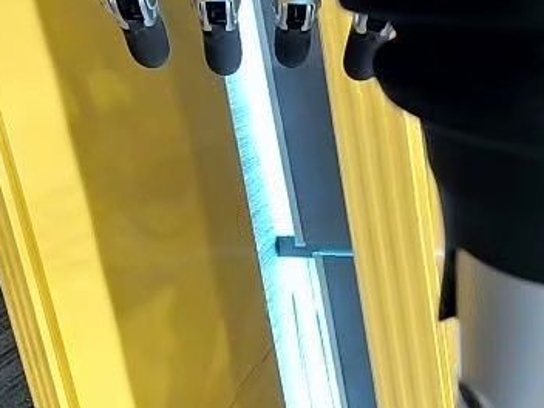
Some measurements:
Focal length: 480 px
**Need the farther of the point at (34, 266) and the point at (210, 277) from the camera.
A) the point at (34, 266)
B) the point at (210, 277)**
B)

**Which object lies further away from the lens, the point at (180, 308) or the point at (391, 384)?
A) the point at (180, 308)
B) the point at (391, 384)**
A)

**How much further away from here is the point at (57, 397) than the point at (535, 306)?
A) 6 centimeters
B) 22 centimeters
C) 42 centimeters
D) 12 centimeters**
C)

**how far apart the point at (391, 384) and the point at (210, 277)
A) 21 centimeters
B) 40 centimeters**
B)

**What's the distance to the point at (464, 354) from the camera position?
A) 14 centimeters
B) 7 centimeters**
B)

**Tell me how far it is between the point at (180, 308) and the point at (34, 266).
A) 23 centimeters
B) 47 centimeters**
A)

